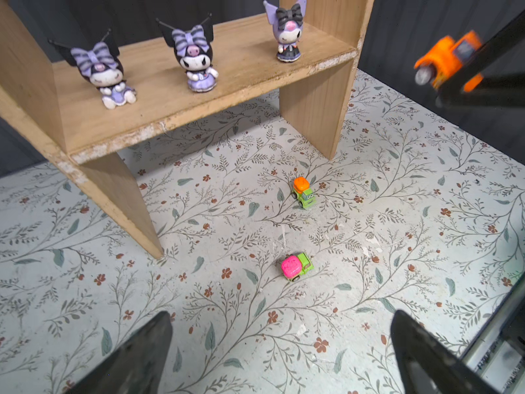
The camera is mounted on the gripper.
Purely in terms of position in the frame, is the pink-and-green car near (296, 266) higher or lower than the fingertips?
Higher

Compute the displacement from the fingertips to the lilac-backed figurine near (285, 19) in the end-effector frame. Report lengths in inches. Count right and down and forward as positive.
(0.4, -5.7, 10.0)

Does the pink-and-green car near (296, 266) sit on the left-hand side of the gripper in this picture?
No

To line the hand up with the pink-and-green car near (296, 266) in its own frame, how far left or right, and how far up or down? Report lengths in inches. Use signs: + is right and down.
(1.0, 5.7)

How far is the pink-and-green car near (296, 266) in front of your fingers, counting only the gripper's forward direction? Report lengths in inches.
7.4

